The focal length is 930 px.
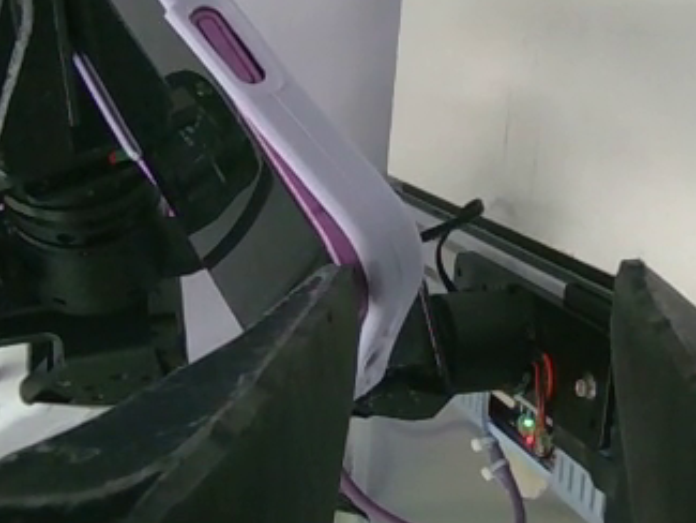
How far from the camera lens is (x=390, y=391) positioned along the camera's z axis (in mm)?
528

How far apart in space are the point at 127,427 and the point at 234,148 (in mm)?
228

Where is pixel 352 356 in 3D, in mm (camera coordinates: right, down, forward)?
(1, 14, 141)

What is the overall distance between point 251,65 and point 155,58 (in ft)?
0.324

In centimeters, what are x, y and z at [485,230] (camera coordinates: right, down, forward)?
(9.6, -2.2, 63.6)

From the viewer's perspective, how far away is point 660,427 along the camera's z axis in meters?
0.102

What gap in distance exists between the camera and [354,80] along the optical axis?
82.7 cm

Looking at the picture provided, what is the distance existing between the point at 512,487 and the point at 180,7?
49.5 cm

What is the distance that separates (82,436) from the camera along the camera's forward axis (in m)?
0.089

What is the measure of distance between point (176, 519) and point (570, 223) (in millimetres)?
495

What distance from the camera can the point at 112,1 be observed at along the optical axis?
0.804 feet

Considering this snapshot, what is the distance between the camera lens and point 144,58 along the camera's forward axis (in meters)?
0.263

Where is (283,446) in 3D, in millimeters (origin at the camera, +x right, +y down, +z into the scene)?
(-6, 19, 99)

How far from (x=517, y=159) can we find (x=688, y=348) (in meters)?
0.508

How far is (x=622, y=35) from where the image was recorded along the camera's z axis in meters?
0.485

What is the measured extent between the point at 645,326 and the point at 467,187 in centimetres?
56.0

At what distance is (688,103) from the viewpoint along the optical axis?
17.12 inches

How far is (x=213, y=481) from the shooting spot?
0.248 feet
